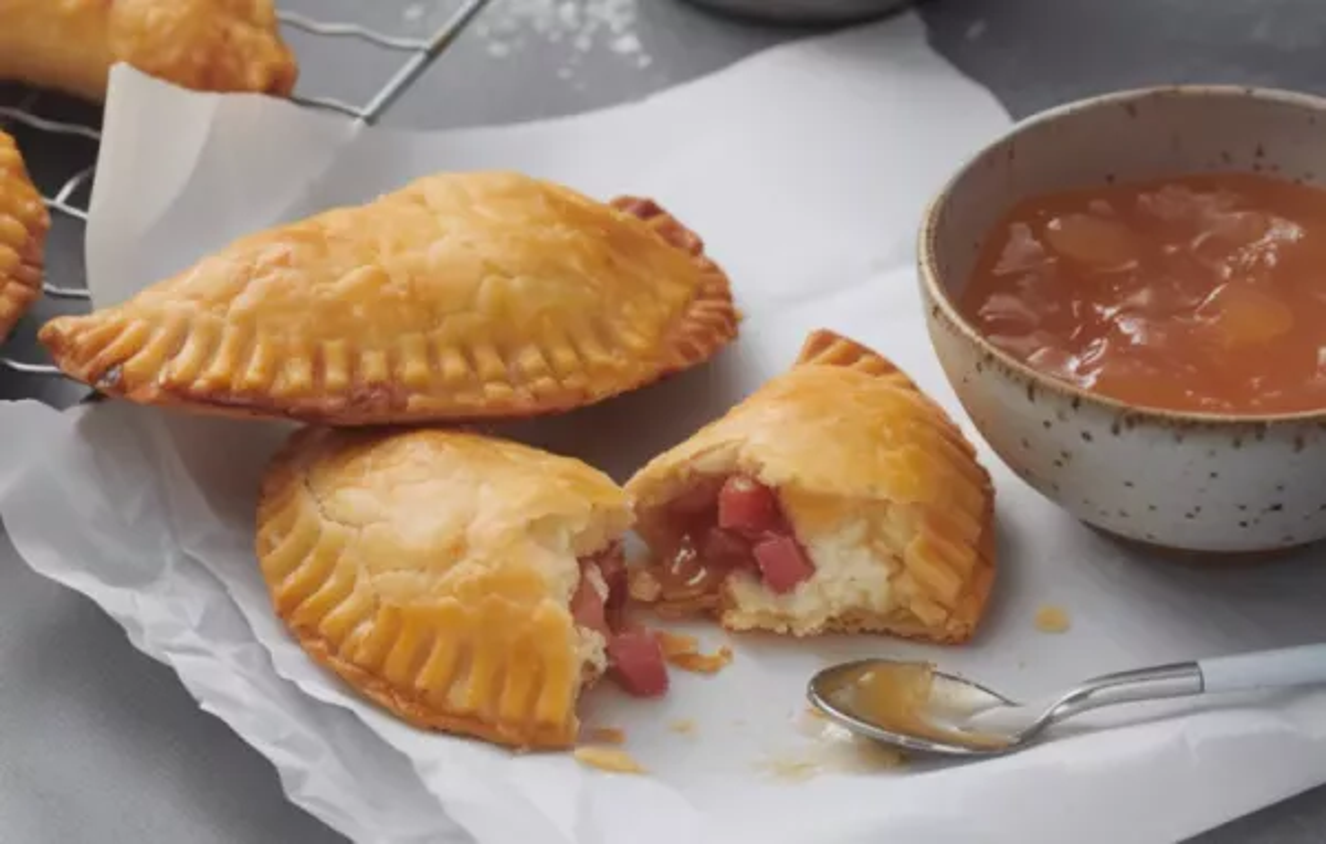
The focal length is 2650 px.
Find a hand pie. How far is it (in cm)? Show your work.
Position in the image: (418, 312)
Opposite edges: (47, 345), (723, 279)
Apparent size = sqrt((723 - 47)^2 + (345 - 279)^2) = 679 px
Actual size: about 14.3 cm
Depth = focal length * actual size / apparent size = 2650 * 14.3 / 679 = 55.8 cm
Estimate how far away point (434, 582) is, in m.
0.510
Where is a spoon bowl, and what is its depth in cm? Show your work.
Position in the image: (904, 730)
Opposite edges: (807, 688), (1015, 736)
Apparent size = sqrt((1015 - 807)^2 + (736 - 688)^2) = 213 px
Actual size: about 4.1 cm
Depth = focal length * actual size / apparent size = 2650 * 4.1 / 213 = 51.0 cm
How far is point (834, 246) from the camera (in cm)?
63.7
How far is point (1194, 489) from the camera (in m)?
0.501
